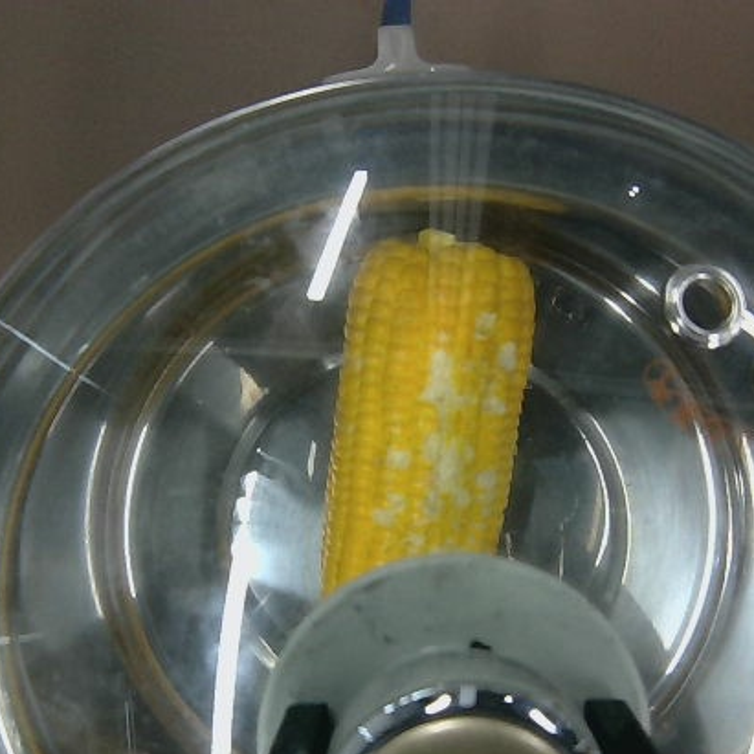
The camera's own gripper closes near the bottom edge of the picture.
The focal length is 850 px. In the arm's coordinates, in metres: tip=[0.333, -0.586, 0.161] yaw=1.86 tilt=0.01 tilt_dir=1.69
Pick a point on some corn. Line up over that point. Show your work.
Corn: at (443, 307)
Going straight down, the gripper lands at: (453, 747)
Offset right in the picture ≈ 0.004 m
Offset up in the picture ≈ 0.084 m
Picture right, in the arm's axes = (cos(yaw), sin(yaw)) = (cos(1.86), sin(1.86)) = (-0.285, 0.958)
Picture up, in the arm's axes = (-sin(yaw), cos(yaw)) = (-0.958, -0.285)
Move = offset right * picture right + offset up * picture up = 0.004 * (-0.285, 0.958) + 0.084 * (-0.958, -0.285) = (-0.082, -0.020) m
New position = tip + move = (0.333, -0.586) + (-0.082, -0.020) = (0.251, -0.606) m
Length of the move = sqrt((-0.082)^2 + (-0.020)^2) = 0.084 m
Lined up before moving (within 0.02 m)? 0.084 >= 0.02, so no
